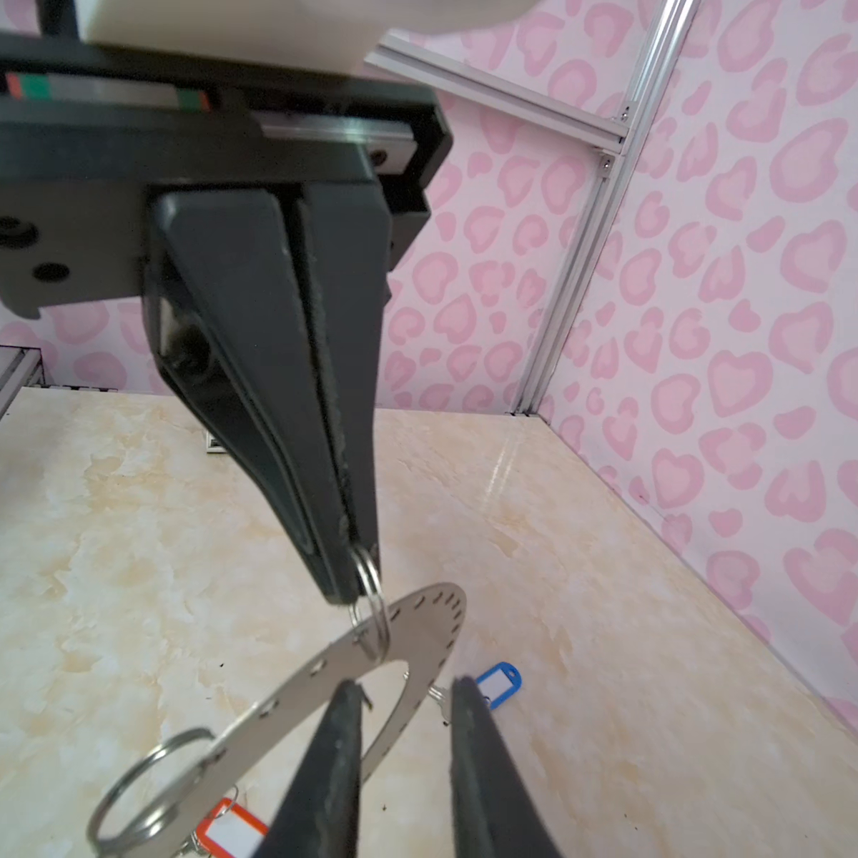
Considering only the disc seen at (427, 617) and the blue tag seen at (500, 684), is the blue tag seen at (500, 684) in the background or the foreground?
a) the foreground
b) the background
b

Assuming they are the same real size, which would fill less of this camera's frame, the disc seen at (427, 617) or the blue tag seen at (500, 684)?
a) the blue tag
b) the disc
a

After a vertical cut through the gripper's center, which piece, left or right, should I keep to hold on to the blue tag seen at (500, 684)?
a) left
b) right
b

